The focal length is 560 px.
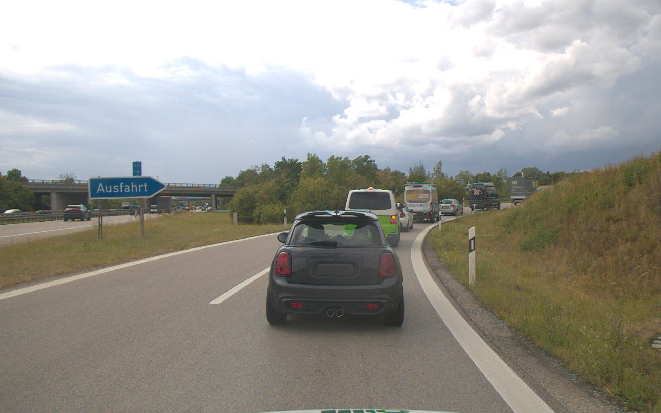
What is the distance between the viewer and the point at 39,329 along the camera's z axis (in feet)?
22.0

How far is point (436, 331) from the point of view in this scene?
22.2ft

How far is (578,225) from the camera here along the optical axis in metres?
17.0

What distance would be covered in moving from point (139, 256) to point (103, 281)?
475 centimetres

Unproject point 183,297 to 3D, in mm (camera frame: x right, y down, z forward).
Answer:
(-2492, 1469, 9073)

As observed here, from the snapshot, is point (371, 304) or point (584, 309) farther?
point (584, 309)

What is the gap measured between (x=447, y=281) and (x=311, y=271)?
5.53 m

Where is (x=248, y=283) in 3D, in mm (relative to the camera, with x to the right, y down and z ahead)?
(-1678, 1467, 10677)

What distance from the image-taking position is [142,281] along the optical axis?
10778mm

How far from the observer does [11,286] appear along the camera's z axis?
9807mm

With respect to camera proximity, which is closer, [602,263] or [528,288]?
[528,288]

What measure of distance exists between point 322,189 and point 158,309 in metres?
49.3

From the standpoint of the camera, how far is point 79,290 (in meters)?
9.56

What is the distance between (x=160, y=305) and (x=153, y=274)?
12.1 ft

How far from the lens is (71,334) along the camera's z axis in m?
6.48

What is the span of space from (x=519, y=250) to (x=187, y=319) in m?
14.0

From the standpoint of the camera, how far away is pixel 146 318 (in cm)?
738

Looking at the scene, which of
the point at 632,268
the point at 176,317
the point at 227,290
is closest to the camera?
the point at 176,317

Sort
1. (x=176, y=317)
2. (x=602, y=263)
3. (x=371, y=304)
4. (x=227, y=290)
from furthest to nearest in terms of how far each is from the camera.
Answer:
(x=602, y=263), (x=227, y=290), (x=176, y=317), (x=371, y=304)

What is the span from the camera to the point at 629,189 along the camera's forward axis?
17.4m

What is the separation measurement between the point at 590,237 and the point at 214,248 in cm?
1146

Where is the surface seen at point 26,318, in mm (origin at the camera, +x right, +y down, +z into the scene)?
(-4125, 1460, 7414)

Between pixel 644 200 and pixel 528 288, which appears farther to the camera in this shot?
pixel 644 200
